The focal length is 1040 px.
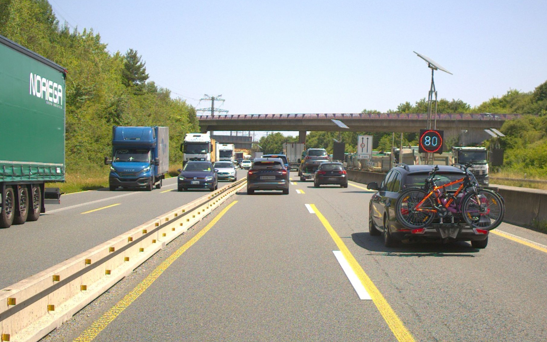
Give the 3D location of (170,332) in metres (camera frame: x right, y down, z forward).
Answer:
(-0.92, 1.42, 9.20)

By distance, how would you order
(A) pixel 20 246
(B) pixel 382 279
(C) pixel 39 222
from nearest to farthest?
(B) pixel 382 279, (A) pixel 20 246, (C) pixel 39 222

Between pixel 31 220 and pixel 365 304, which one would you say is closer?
pixel 365 304

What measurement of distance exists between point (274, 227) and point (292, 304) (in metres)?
11.5

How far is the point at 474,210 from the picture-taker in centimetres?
1633

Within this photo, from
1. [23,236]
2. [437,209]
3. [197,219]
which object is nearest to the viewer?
[437,209]

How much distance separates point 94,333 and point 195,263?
20.1 ft

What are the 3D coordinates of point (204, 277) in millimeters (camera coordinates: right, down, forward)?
(-892, 1367, 13486)

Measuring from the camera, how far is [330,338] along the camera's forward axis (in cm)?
893

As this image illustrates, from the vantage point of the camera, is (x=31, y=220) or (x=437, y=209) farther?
(x=31, y=220)

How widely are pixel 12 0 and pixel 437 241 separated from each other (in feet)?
169

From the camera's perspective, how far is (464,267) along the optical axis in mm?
14985

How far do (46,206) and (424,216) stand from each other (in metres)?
11.9

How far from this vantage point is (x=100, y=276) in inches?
435

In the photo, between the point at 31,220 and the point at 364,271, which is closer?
the point at 364,271

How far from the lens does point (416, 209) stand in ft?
54.5

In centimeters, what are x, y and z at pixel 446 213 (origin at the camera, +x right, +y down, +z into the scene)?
(268, 65, 1607)

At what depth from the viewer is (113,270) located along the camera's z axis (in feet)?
39.5

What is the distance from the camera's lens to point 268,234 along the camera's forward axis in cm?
2069

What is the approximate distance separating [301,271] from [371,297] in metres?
2.52

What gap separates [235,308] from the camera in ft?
34.8

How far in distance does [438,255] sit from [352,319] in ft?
22.3

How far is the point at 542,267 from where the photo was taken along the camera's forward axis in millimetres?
14964
